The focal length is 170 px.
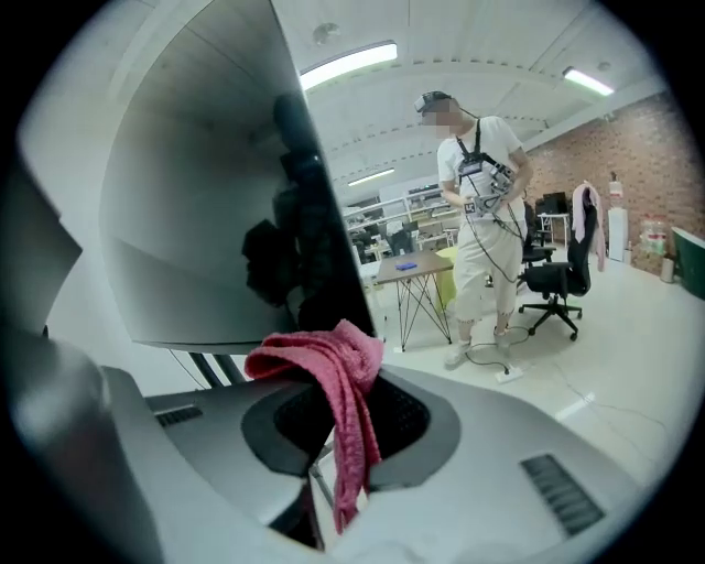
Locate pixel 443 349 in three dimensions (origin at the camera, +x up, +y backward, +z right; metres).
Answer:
(-0.590, -1.260, 0.755)

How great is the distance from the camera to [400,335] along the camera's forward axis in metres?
1.64

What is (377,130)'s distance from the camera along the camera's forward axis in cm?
226.8

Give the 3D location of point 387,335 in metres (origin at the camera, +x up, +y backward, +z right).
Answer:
(-0.588, -1.712, 0.348)

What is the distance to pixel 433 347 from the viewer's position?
133.0 centimetres

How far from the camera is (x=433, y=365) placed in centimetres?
114.7

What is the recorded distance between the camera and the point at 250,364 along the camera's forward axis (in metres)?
0.08

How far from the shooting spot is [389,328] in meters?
1.81

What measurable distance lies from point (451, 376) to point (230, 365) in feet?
4.23

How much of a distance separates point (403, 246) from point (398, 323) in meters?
1.60

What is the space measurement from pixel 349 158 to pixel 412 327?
137.36 inches

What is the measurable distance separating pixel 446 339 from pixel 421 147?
4.00 metres

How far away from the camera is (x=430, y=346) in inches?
53.34

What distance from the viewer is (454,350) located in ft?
3.70

